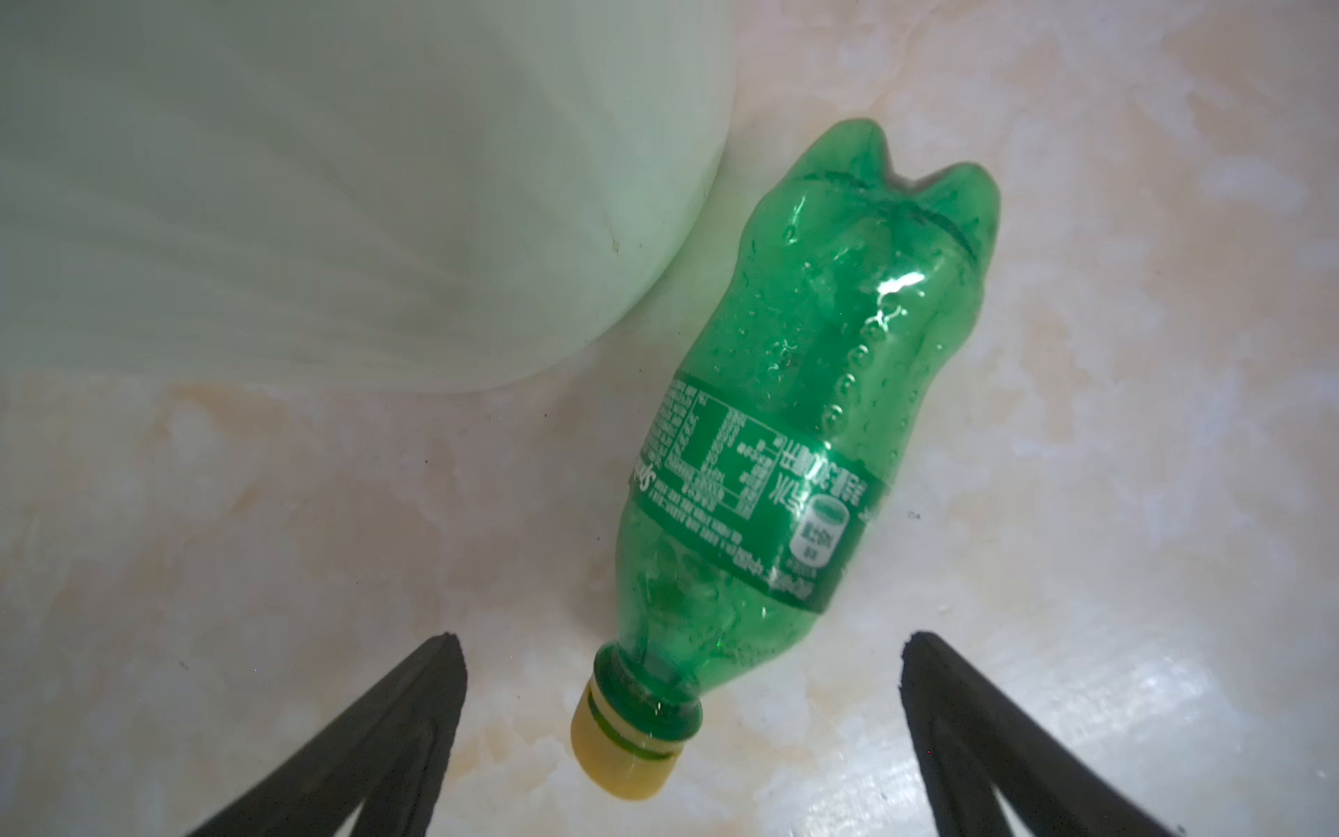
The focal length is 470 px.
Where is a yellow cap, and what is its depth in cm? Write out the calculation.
Pixel: (625, 757)
Edge pixels: (574, 716), (665, 780)
Size in pixels = sqrt((665 - 574)^2 + (780 - 716)^2) = 111 px
Physical size: about 2.8 cm
Depth = focal length * physical size / size in pixels = 470 * 2.8 / 111 = 11.9 cm
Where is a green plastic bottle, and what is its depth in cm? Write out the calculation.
Pixel: (848, 309)
Edge pixels: (615, 794), (904, 181)
Size in pixels = sqrt((904 - 615)^2 + (794 - 181)^2) = 678 px
Physical size: about 15.8 cm
Depth = focal length * physical size / size in pixels = 470 * 15.8 / 678 = 11.0 cm
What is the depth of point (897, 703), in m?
0.142
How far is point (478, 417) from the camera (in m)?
0.178
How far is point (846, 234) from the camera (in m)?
0.109
